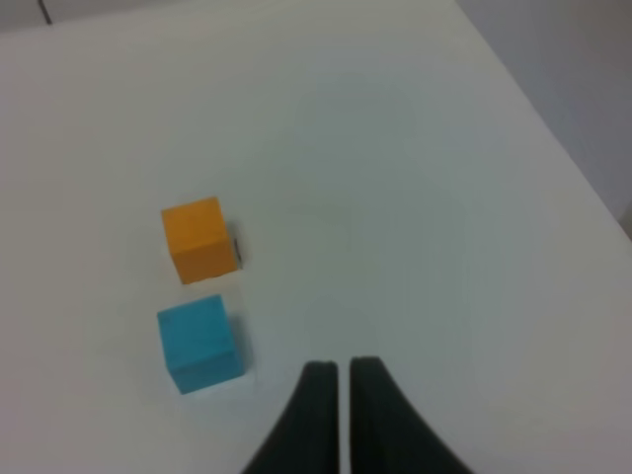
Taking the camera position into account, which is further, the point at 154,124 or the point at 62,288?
the point at 154,124

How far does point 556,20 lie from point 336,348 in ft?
1.044

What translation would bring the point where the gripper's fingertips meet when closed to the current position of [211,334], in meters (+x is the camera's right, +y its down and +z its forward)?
(-0.066, 0.025, 0.238)

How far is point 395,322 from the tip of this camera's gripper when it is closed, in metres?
0.287

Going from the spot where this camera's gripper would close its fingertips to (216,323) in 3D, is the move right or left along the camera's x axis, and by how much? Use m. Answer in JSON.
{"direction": "left", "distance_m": 0.064}

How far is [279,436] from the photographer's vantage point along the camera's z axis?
87 mm

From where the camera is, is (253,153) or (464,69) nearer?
(253,153)

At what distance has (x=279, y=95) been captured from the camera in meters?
0.554

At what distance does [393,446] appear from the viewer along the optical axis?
8.3 cm

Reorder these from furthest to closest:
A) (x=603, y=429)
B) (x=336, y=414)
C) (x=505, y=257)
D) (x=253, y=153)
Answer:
(x=253, y=153) → (x=505, y=257) → (x=603, y=429) → (x=336, y=414)

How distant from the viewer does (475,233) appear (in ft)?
1.456

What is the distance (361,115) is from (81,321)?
289 millimetres

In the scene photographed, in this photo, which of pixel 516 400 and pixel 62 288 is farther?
pixel 62 288

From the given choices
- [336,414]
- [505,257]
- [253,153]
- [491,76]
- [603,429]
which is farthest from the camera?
[491,76]

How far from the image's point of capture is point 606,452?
342 mm

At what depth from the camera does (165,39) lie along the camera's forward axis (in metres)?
0.618

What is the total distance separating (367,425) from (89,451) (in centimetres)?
31.8

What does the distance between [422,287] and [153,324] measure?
18.7cm

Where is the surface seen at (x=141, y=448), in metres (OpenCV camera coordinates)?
(-0.102, 0.123, 0.357)

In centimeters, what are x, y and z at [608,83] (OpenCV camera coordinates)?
(21.3, -11.4, 43.5)

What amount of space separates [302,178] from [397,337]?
16.2cm

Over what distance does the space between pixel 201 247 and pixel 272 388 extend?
0.340ft

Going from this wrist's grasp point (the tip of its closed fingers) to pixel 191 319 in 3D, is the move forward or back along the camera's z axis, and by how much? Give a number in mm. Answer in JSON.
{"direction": "forward", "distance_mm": 245}

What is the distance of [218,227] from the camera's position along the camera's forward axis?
1.328ft

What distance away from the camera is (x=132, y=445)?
358mm

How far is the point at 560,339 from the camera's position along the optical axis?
0.387m

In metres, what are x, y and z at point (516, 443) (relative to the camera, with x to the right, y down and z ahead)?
(0.117, 0.117, 0.347)
